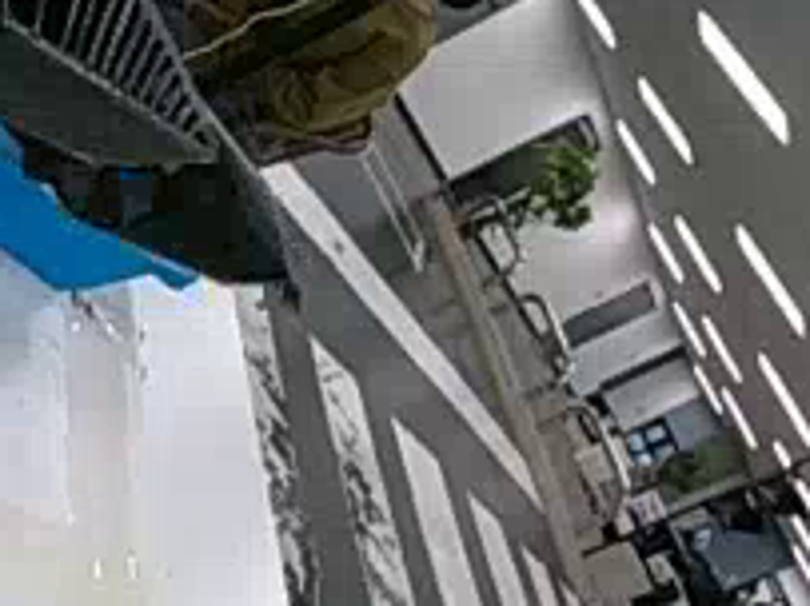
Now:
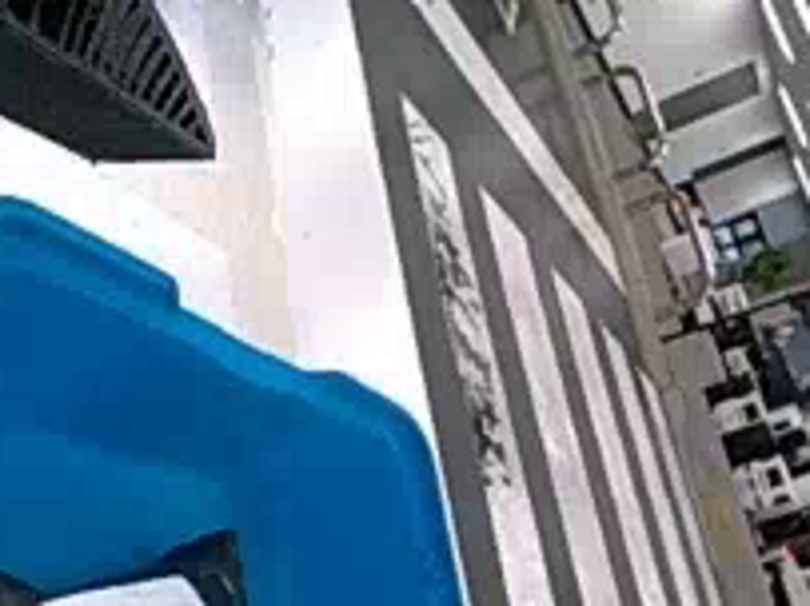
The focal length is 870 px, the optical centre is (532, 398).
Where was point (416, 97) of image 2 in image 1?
[325, 338]
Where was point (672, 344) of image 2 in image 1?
[593, 558]
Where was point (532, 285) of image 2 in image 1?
[448, 512]
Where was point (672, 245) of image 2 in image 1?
[586, 455]
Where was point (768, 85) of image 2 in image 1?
[663, 302]
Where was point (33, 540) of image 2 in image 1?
out of view
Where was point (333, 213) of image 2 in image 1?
[205, 535]
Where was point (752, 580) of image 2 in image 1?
out of view
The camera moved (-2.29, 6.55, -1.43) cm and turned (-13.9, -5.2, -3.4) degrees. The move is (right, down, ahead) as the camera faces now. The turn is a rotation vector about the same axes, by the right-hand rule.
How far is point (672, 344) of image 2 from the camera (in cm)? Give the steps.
In image 1: (593, 558)
Lens distortion: small
With the camera's turn undone = (593, 558) rotated by (13.9, 5.2, 3.4) degrees = (669, 351)
Parallax in y = 351 − 344 = 7 px, too small to triangulate
Depth by eye ≈ 741.8 cm
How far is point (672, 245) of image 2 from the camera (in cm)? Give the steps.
In image 1: (586, 455)
Lens distortion: small
With the camera's turn undone = (586, 455) rotated by (13.9, 5.2, 3.4) degrees = (670, 247)
Parallax in x = 670 − 672 = -2 px, too small to triangulate
Depth by eye ≈ 829.1 cm
